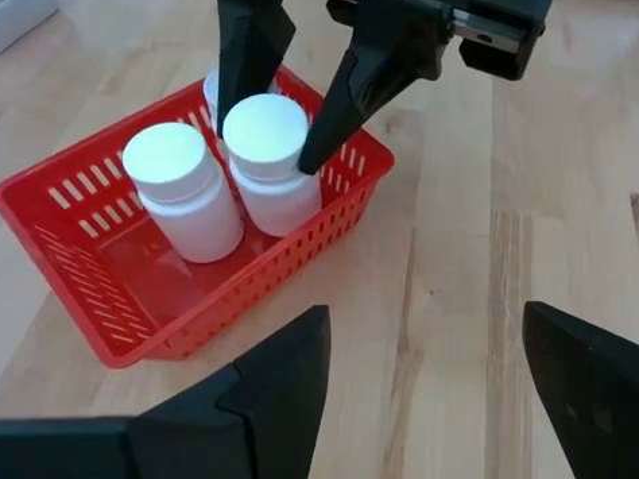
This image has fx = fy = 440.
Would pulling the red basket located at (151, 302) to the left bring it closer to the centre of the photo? No
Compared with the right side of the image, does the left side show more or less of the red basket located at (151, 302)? More
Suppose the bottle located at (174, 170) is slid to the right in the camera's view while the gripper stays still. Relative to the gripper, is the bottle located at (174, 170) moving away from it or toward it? Toward it
